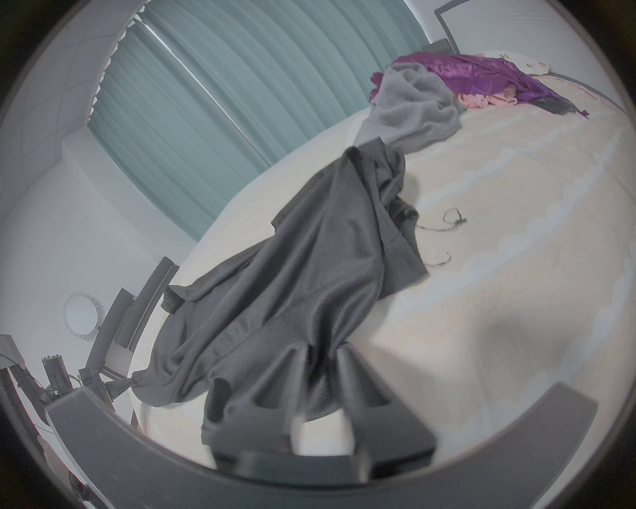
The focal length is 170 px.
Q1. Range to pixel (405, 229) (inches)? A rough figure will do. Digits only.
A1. 5

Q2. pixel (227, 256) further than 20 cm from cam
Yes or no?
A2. yes

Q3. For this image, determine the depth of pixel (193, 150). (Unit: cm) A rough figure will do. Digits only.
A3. 127

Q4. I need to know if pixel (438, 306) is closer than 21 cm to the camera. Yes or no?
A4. yes

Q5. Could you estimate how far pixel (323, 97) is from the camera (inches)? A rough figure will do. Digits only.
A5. 40

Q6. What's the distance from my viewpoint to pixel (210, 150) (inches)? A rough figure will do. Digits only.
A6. 51

